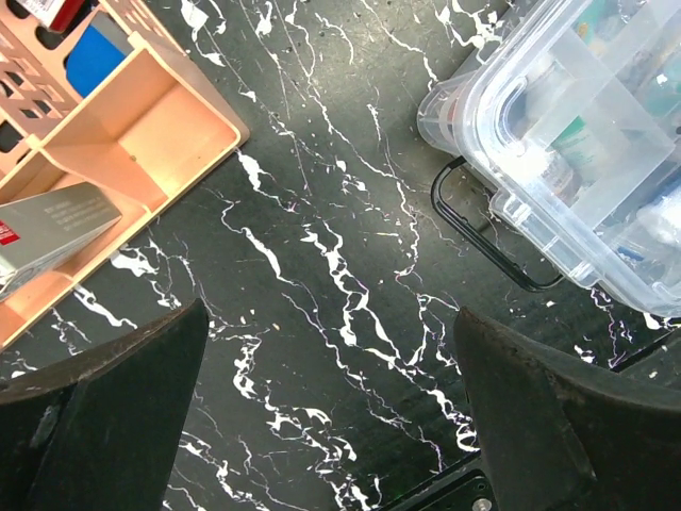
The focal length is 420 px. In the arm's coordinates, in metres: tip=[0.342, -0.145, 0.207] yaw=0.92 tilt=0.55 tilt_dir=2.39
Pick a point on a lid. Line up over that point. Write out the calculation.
Lid: pixel (568, 117)
Going straight down, the gripper lands at: (318, 206)
Offset right in the picture ≈ 0.113 m
Offset up in the picture ≈ 0.066 m
Picture right, in the arm's axes = (cos(yaw), sin(yaw)) = (cos(0.92), sin(0.92)) = (0.606, 0.796)
Picture up, in the arm's axes = (-sin(yaw), cos(yaw)) = (-0.796, 0.606)
Move = offset right × picture right + offset up × picture up = 0.113 × (0.606, 0.796) + 0.066 × (-0.796, 0.606) = (0.016, 0.130) m
New position = tip + move = (0.342, -0.145) + (0.016, 0.130) = (0.358, -0.015) m
Distance to move = √(0.016² + 0.130²) = 0.131 m
Lined up before the move (within 0.02 m)? 0.131 ≥ 0.02, so no
